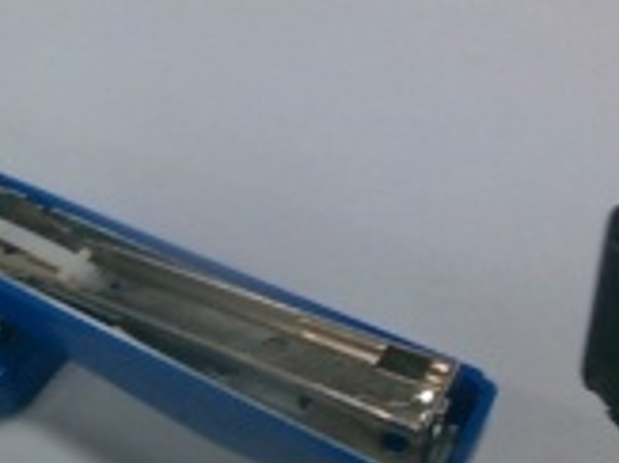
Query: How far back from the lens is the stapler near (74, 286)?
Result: approx. 145 mm
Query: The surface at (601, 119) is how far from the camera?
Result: approx. 234 mm
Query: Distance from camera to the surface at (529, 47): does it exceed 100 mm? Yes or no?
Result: yes
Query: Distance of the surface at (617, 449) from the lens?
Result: approx. 165 mm
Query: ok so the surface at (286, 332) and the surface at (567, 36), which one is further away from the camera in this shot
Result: the surface at (567, 36)
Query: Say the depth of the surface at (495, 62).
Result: approx. 253 mm
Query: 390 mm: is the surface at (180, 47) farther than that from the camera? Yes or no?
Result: no
